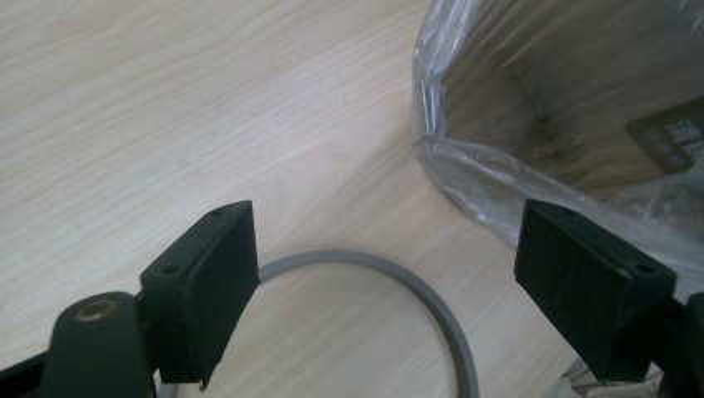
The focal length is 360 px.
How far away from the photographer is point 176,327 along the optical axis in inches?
2.56

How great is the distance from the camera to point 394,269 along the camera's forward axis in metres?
0.252

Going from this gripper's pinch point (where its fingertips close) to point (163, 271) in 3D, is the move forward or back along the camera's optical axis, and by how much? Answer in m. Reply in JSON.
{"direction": "back", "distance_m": 0.046}

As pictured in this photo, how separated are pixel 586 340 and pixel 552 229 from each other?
2.4 cm

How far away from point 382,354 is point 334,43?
0.237m

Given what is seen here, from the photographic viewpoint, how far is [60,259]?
0.216 meters

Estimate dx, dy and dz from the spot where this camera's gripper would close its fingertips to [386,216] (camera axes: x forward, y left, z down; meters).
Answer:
(0.158, -0.016, 0.007)

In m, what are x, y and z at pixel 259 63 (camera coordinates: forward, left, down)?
(0.265, 0.067, -0.100)

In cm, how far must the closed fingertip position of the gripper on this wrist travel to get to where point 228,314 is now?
5.3

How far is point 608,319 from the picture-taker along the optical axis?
66 mm

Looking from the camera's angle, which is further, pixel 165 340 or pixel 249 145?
pixel 249 145

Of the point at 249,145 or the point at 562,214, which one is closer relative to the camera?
the point at 562,214

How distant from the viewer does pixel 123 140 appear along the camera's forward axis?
234mm

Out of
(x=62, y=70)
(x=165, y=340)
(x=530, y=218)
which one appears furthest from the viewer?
(x=62, y=70)

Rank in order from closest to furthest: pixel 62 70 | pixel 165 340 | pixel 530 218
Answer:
pixel 165 340
pixel 530 218
pixel 62 70

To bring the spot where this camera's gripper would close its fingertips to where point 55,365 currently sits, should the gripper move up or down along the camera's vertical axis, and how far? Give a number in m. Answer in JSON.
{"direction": "down", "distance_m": 0.018}

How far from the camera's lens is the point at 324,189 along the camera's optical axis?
0.262 meters

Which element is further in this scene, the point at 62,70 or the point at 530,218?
the point at 62,70

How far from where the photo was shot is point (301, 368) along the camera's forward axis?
0.241 m

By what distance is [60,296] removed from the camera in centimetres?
21.4

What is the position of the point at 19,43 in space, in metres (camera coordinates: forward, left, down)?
(0.228, 0.211, -0.099)

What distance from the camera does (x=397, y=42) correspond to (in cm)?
29.6

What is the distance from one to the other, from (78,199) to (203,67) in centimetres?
11.9

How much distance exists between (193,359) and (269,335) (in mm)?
185

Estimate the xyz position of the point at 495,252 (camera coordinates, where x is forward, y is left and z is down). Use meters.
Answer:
(0.288, -0.117, 0.044)

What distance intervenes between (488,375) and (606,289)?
24.3 cm
